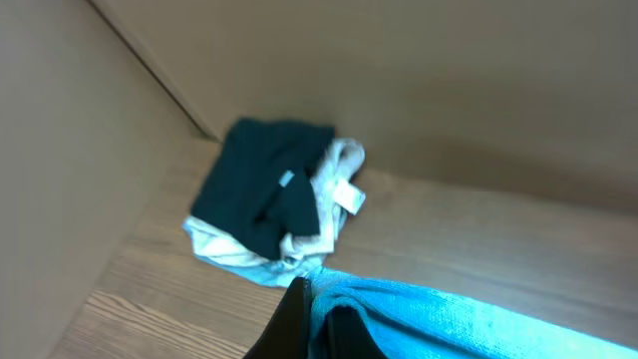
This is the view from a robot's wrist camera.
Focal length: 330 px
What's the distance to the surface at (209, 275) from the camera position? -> 23.5 in
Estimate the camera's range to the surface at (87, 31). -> 20.5 in
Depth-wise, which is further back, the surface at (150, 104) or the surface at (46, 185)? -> the surface at (150, 104)
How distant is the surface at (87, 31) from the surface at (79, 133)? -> 6.5 in
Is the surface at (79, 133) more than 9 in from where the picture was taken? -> yep
